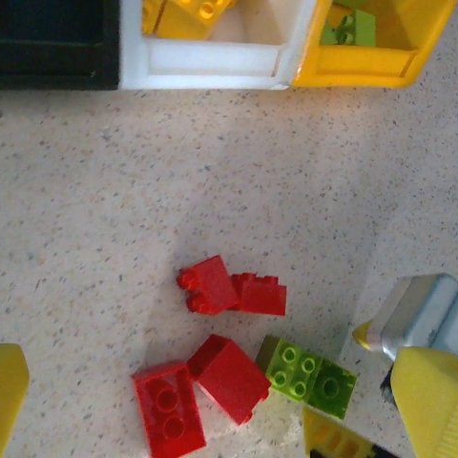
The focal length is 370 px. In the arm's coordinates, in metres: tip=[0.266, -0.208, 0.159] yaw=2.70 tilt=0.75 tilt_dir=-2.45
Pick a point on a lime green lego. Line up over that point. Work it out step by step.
Lime green lego: at (357, 28)
Going straight down, the gripper lands at: (122, 326)
Error right in the picture ≈ 0.164 m
Error up in the picture ≈ 0.224 m
Picture right, in the arm's axes = (cos(yaw), sin(yaw)) = (cos(2.70), sin(2.70)) = (-0.904, 0.427)
Picture up, in the arm's axes = (-sin(yaw), cos(yaw)) = (-0.427, -0.904)
Move = error right × picture right + error up × picture up = 0.164 × (-0.904, 0.427) + 0.224 × (-0.427, -0.904) = (-0.244, -0.132) m
Goal = tip + move = (0.266, -0.208) + (-0.244, -0.132) = (0.022, -0.340) m
Length of the move = √((-0.244)² + (-0.132)²) = 0.277 m
Lined up to begin with (within 0.02 m)? 0.277 ≥ 0.02, so no
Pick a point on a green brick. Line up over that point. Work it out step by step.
Green brick: at (291, 367)
Going straight down, the gripper lands at: (122, 326)
Error right in the picture ≈ 0.107 m
Error up in the picture ≈ -0.028 m
Picture right, in the arm's axes = (cos(yaw), sin(yaw)) = (cos(2.70), sin(2.70)) = (-0.904, 0.427)
Picture up, in the arm's axes = (-sin(yaw), cos(yaw)) = (-0.427, -0.904)
Move = error right × picture right + error up × picture up = 0.107 × (-0.904, 0.427) + (-0.028) × (-0.427, -0.904) = (-0.085, 0.071) m
Goal = tip + move = (0.266, -0.208) + (-0.085, 0.071) = (0.181, -0.137) m
Length of the move = √((-0.085)² + 0.071²) = 0.111 m
Lined up to begin with (within 0.02 m)? 0.111 ≥ 0.02, so no
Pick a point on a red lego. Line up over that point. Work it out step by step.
Red lego: at (229, 377)
Going straight down, the gripper lands at: (122, 326)
Error right in the picture ≈ 0.058 m
Error up in the picture ≈ -0.028 m
Picture right, in the arm's axes = (cos(yaw), sin(yaw)) = (cos(2.70), sin(2.70)) = (-0.904, 0.427)
Picture up, in the arm's axes = (-sin(yaw), cos(yaw)) = (-0.427, -0.904)
Move = error right × picture right + error up × picture up = 0.058 × (-0.904, 0.427) + (-0.028) × (-0.427, -0.904) = (-0.040, 0.050) m
Goal = tip + move = (0.266, -0.208) + (-0.040, 0.050) = (0.226, -0.158) m
Length of the move = √((-0.040)² + 0.050²) = 0.064 m
Lined up to begin with (within 0.02 m)? 0.064 ≥ 0.02, so no
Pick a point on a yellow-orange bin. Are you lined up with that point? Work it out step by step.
Yellow-orange bin: at (409, 24)
Going straight down, the gripper lands at: (122, 326)
Error right in the picture ≈ 0.206 m
Error up in the picture ≈ 0.230 m
Picture right, in the arm's axes = (cos(yaw), sin(yaw)) = (cos(2.70), sin(2.70)) = (-0.904, 0.427)
Picture up, in the arm's axes = (-sin(yaw), cos(yaw)) = (-0.427, -0.904)
Move = error right × picture right + error up × picture up = 0.206 × (-0.904, 0.427) + 0.230 × (-0.427, -0.904) = (-0.284, -0.120) m
Goal = tip + move = (0.266, -0.208) + (-0.284, -0.120) = (-0.018, -0.328) m
Length of the move = √((-0.284)² + (-0.120)²) = 0.308 m
Lined up (within 0.02 m)? 0.308 ≥ 0.02, so no
